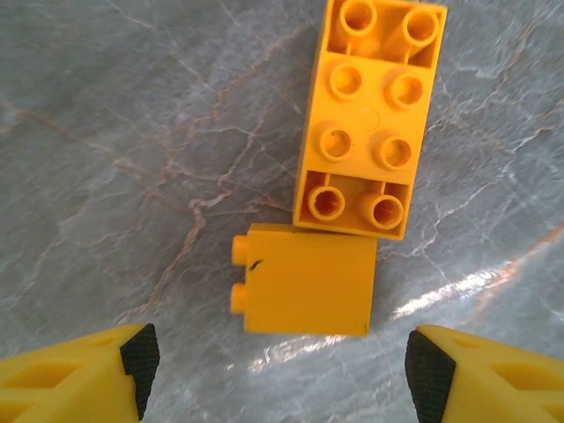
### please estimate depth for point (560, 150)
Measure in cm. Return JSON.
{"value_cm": 11.4}

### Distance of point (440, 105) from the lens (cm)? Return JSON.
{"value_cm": 11.2}

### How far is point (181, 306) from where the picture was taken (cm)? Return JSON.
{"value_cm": 12.0}

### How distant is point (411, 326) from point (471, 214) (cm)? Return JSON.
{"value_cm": 4.4}

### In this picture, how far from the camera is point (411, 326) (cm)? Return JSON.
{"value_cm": 12.2}

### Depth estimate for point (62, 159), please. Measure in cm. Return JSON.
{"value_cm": 11.3}

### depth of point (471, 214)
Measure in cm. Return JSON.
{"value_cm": 11.7}

